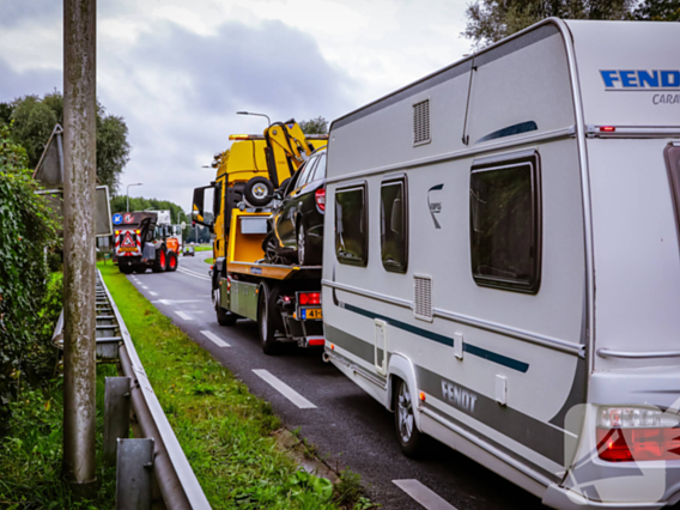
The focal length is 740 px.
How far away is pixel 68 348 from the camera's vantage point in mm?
4482

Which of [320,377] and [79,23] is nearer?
[79,23]

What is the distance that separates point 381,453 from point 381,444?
27cm

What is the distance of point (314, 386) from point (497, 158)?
535cm

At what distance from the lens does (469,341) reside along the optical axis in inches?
190

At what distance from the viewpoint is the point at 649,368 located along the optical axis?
11.5ft

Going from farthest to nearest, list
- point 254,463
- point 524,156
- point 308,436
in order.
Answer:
point 308,436, point 254,463, point 524,156

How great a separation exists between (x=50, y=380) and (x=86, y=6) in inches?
178

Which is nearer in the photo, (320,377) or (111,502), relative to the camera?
(111,502)

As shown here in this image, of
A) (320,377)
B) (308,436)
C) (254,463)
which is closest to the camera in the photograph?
(254,463)

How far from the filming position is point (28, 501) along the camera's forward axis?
4.36 m

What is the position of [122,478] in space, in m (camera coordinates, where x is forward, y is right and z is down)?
(3.10, -0.91, 0.93)

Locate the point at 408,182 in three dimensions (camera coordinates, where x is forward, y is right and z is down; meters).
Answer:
(5.87, 0.54, -0.57)

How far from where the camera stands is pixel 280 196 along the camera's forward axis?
1290 centimetres

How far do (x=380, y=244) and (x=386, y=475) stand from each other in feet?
6.42

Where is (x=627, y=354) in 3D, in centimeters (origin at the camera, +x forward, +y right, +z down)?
(348, 134, 47)

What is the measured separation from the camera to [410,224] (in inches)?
230

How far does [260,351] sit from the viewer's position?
1200 centimetres

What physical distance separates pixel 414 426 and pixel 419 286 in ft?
3.87

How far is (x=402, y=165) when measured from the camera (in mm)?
5985

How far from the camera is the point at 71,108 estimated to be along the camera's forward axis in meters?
4.35

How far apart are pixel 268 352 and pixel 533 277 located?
26.2 feet
